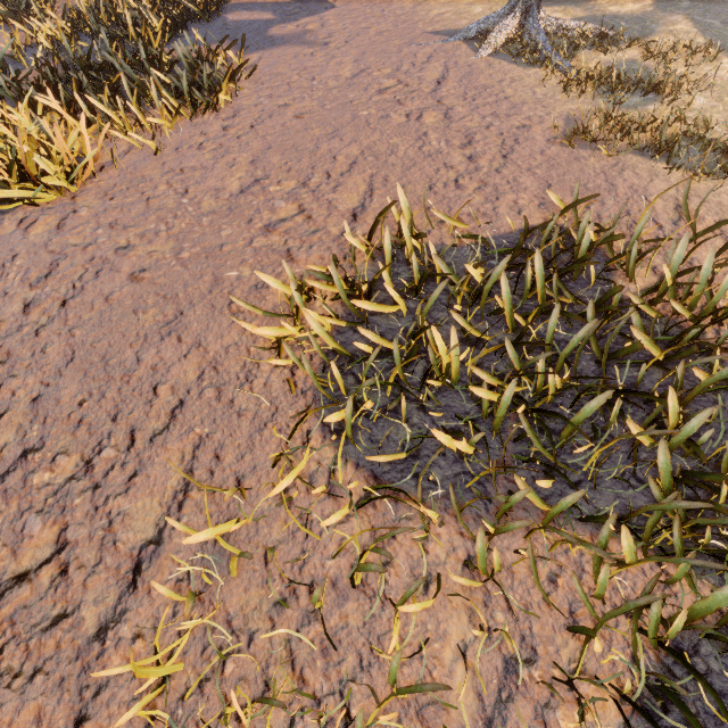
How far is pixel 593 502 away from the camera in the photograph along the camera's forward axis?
3170mm

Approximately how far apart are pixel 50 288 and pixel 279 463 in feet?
14.7

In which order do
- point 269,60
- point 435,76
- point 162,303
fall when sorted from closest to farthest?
point 162,303 < point 435,76 < point 269,60

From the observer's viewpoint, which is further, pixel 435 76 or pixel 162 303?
pixel 435 76

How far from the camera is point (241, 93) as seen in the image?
846 centimetres

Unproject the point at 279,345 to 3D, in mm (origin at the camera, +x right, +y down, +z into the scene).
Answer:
(-901, -200, 3871)

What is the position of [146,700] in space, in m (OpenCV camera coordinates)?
(-1.45, 2.24, 2.42)

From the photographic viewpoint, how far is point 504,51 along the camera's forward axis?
8.37 m

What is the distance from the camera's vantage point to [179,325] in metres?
4.53

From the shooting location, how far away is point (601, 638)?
2.66m

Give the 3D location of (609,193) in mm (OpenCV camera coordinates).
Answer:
(3699, -2566, 5492)

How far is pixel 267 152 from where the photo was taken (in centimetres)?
680

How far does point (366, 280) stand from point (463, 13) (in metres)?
11.0

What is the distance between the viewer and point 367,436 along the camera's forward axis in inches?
142

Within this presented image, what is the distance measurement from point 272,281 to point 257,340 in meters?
0.75

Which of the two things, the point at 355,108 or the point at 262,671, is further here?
the point at 355,108

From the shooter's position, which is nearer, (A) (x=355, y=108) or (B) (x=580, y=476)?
(B) (x=580, y=476)

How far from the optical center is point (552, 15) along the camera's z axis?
9594 mm

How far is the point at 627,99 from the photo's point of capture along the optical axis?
6949 mm

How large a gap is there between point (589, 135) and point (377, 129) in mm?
3820

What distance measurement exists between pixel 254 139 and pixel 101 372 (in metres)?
5.41

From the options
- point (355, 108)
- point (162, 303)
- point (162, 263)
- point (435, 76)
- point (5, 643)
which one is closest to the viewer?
point (5, 643)

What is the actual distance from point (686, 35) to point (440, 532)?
12.0 meters
